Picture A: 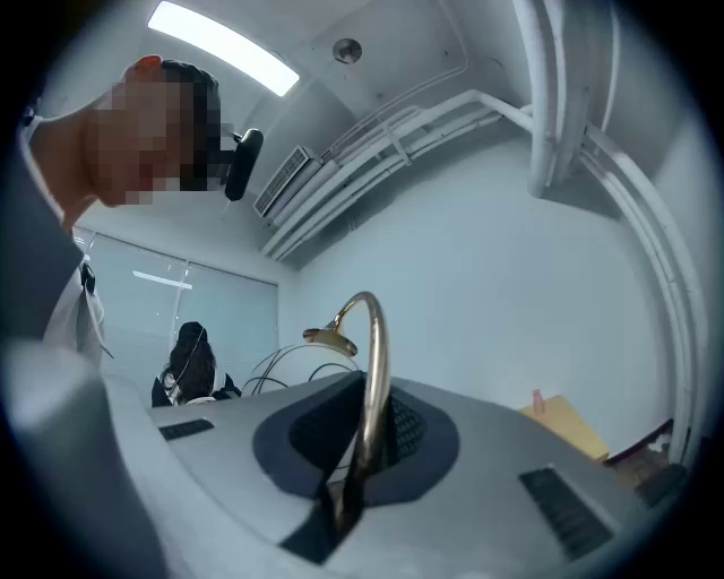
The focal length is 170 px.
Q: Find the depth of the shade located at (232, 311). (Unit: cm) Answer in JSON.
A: {"answer_cm": 163}
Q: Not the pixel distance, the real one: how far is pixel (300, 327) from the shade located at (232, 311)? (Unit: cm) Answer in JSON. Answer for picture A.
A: {"answer_cm": 83}
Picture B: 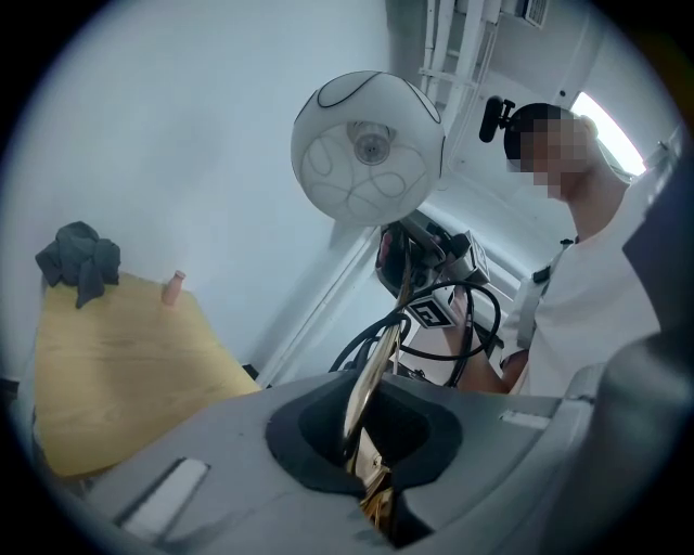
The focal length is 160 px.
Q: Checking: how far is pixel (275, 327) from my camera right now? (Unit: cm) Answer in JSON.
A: {"answer_cm": 144}
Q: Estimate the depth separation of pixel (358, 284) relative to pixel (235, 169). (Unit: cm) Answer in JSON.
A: {"answer_cm": 81}
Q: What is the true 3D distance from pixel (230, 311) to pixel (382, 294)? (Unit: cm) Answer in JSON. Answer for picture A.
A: {"answer_cm": 167}
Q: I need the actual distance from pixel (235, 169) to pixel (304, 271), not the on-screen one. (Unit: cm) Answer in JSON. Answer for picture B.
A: {"answer_cm": 108}
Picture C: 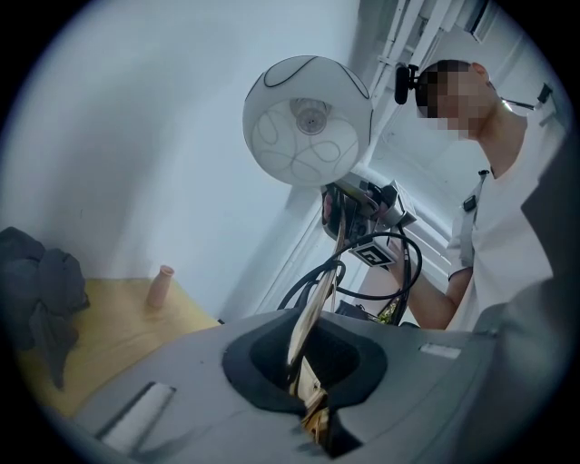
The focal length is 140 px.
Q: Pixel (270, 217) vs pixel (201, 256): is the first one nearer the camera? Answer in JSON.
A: {"answer": false}
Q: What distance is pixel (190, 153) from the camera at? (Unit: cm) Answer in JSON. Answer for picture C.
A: {"answer_cm": 34}
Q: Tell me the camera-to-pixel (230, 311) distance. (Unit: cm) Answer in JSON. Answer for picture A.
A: {"answer_cm": 161}
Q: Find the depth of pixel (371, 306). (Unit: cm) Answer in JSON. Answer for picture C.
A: {"answer_cm": 176}
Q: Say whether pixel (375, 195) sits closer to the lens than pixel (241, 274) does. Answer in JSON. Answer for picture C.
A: {"answer": true}
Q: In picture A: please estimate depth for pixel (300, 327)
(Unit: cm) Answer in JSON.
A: {"answer_cm": 208}
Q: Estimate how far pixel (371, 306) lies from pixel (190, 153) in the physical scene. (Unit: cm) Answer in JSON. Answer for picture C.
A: {"answer_cm": 252}
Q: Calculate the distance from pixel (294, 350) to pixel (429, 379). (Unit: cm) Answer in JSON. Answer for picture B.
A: {"answer_cm": 162}
